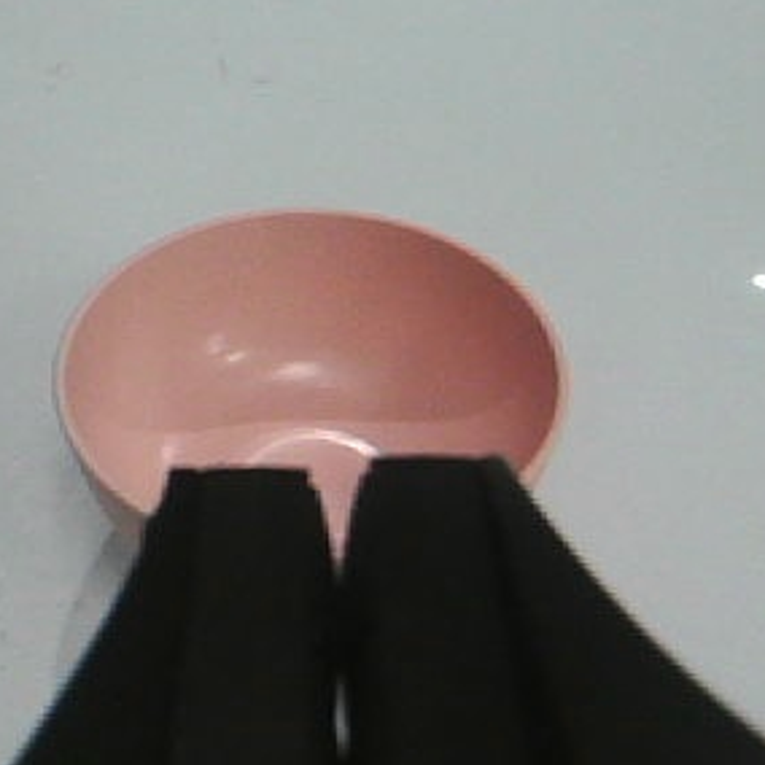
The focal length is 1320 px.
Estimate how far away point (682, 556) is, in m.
0.371
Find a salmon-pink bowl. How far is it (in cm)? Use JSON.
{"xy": [319, 340], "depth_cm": 40.9}
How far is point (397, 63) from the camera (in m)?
0.594
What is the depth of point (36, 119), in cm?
55.3
